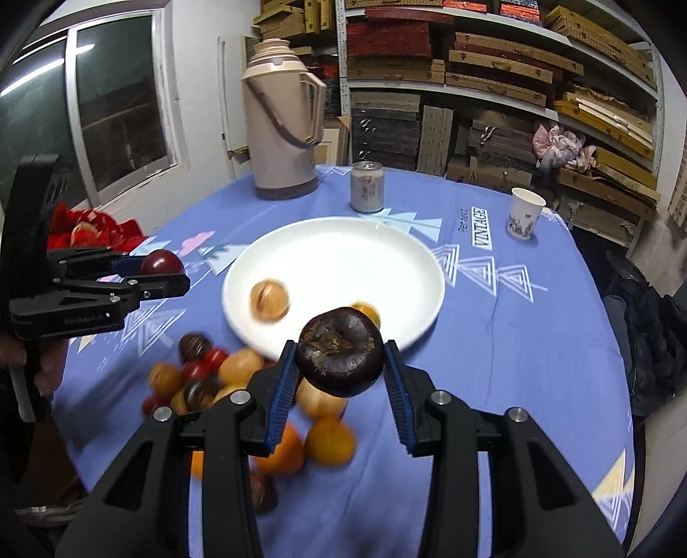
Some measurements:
Does the width of the tan round fruit @ (269, 299) exceed 0.1 metres? Answer: no
If you stretched a string from the tan round fruit @ (269, 299) straight to the dark purple mangosteen @ (341, 352), how long would it be? I need it in meters. No need to be exact. Reply in plain English. Answer: About 0.18 metres.
Identify the one closer to the camera: the dark purple mangosteen @ (341, 352) or the tan round fruit @ (269, 299). Reply in plain English. Answer: Pretty sure it's the dark purple mangosteen.
